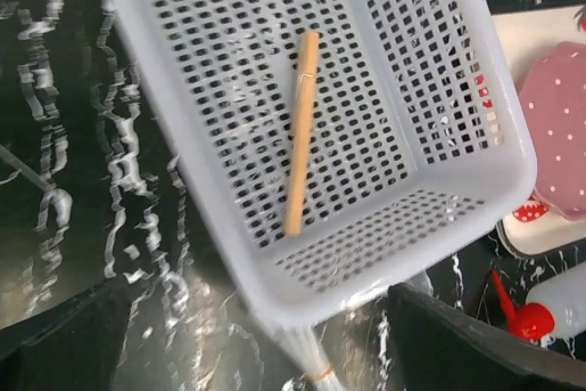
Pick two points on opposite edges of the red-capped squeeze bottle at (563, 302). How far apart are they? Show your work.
Physical span ≈ 6.4 cm
Opposite edges: (560, 274), (568, 336)
Apparent span = √((568 - 560)² + (336 - 274)²) = 63 px
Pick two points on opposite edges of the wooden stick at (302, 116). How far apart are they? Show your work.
Physical span ≈ 17.9 cm
Opposite edges: (290, 235), (311, 31)
Apparent span = √((311 - 290)² + (235 - 31)²) = 205 px
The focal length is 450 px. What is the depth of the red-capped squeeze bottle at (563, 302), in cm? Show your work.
Depth = focal length × physical span / apparent span = 450 × 6.4 / 63 = 45.7 cm
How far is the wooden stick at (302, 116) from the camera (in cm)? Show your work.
Depth = focal length × physical span / apparent span = 450 × 17.9 / 205 = 39.3 cm
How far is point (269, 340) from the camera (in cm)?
39.8
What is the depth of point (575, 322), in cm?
44.3
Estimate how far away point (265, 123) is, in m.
0.398
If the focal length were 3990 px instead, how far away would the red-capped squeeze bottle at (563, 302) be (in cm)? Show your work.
Depth = focal length × physical span / apparent span = 3990 × 6.4 / 63 = 405.3 cm
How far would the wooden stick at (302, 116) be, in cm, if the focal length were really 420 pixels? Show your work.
Depth = focal length × physical span / apparent span = 420 × 17.9 / 205 = 36.7 cm
